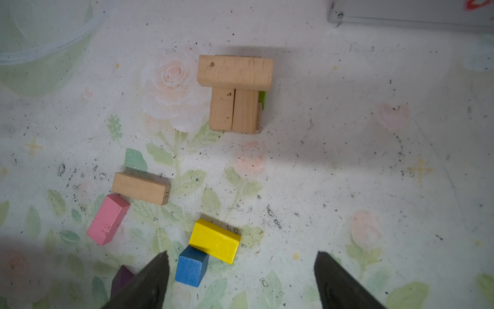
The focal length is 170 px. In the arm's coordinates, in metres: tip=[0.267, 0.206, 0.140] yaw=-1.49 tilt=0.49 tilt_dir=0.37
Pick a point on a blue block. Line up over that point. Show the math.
Blue block: pixel (191, 266)
Where the gripper would land: (255, 204)
Gap right in the picture ≈ -0.073 m
Gap up in the picture ≈ -0.062 m
Picture right, in the arm's axes = (cos(yaw), sin(yaw)) = (cos(-1.49), sin(-1.49)) = (0.081, -0.997)
Picture up, in the arm's axes = (-sin(yaw), cos(yaw)) = (0.997, 0.081)
Move = gap right * picture right + gap up * picture up = -0.073 * (0.081, -0.997) + (-0.062) * (0.997, 0.081) = (-0.068, 0.068) m
Target = tip + move = (0.267, 0.206) + (-0.068, 0.068) = (0.199, 0.274) m
Length of the move = sqrt((-0.068)^2 + 0.068^2) = 0.096 m
Lined up already (within 0.02 m)? 0.096 >= 0.02, so no
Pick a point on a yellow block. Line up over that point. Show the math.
Yellow block: pixel (215, 241)
Where the gripper would land: (255, 204)
Gap right in the picture ≈ -0.049 m
Gap up in the picture ≈ -0.040 m
Picture right, in the arm's axes = (cos(yaw), sin(yaw)) = (cos(-1.49), sin(-1.49)) = (0.081, -0.997)
Picture up, in the arm's axes = (-sin(yaw), cos(yaw)) = (0.997, 0.081)
Move = gap right * picture right + gap up * picture up = -0.049 * (0.081, -0.997) + (-0.040) * (0.997, 0.081) = (-0.044, 0.046) m
Target = tip + move = (0.267, 0.206) + (-0.044, 0.046) = (0.223, 0.252) m
Length of the move = sqrt((-0.044)^2 + 0.046^2) = 0.064 m
Lined up already (within 0.02 m)? 0.064 >= 0.02, so no
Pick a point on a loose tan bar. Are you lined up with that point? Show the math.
Loose tan bar: pixel (140, 188)
Where the gripper would land: (255, 204)
Gap right in the picture ≈ -0.151 m
Gap up in the picture ≈ 0.018 m
Picture right, in the arm's axes = (cos(yaw), sin(yaw)) = (cos(-1.49), sin(-1.49)) = (0.081, -0.997)
Picture up, in the arm's axes = (-sin(yaw), cos(yaw)) = (0.997, 0.081)
Move = gap right * picture right + gap up * picture up = -0.151 * (0.081, -0.997) + 0.018 * (0.997, 0.081) = (0.006, 0.152) m
Target = tip + move = (0.267, 0.206) + (0.006, 0.152) = (0.273, 0.358) m
Length of the move = sqrt(0.006^2 + 0.152^2) = 0.152 m
Lined up (within 0.02 m)? 0.152 >= 0.02, so no
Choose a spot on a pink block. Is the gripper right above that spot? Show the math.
Pink block: pixel (108, 219)
Where the gripper would land: (255, 204)
Gap right in the picture ≈ -0.197 m
Gap up in the picture ≈ -0.020 m
Picture right, in the arm's axes = (cos(yaw), sin(yaw)) = (cos(-1.49), sin(-1.49)) = (0.081, -0.997)
Picture up, in the arm's axes = (-sin(yaw), cos(yaw)) = (0.997, 0.081)
Move = gap right * picture right + gap up * picture up = -0.197 * (0.081, -0.997) + (-0.020) * (0.997, 0.081) = (-0.036, 0.195) m
Target = tip + move = (0.267, 0.206) + (-0.036, 0.195) = (0.231, 0.401) m
Length of the move = sqrt((-0.036)^2 + 0.195^2) = 0.198 m
Lined up (within 0.02 m)? 0.198 >= 0.02, so no
